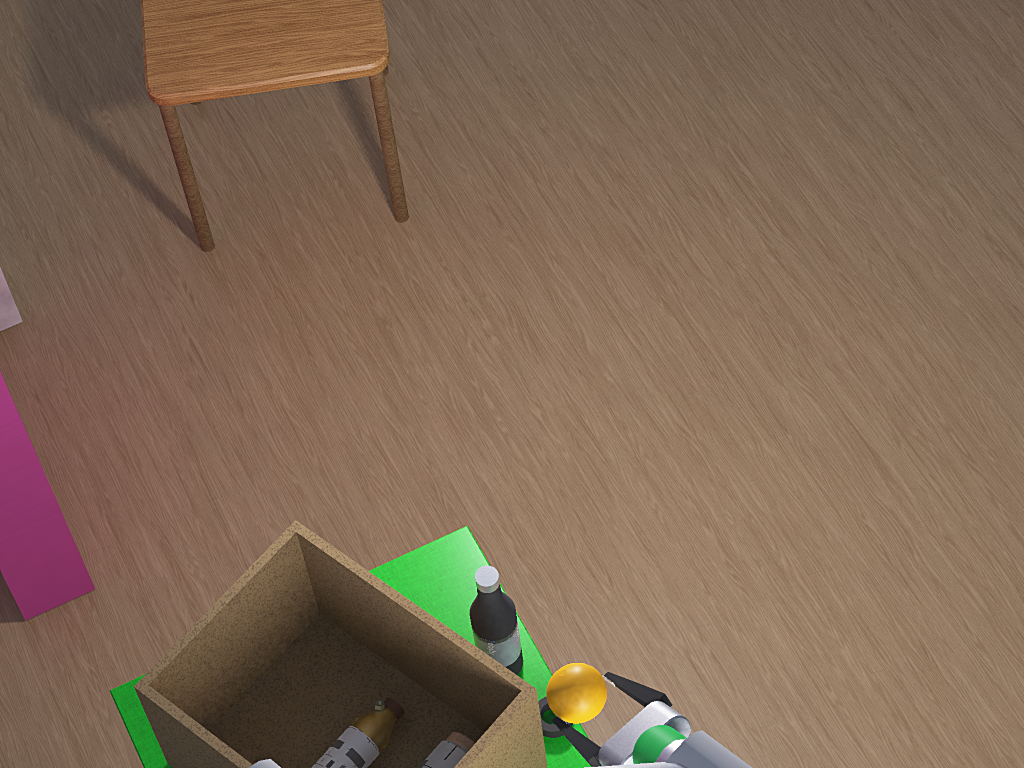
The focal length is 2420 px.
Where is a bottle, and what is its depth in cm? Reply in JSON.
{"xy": [495, 621], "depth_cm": 308.9}
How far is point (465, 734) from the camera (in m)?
3.171
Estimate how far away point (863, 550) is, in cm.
421.2
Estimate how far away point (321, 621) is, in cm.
328.1
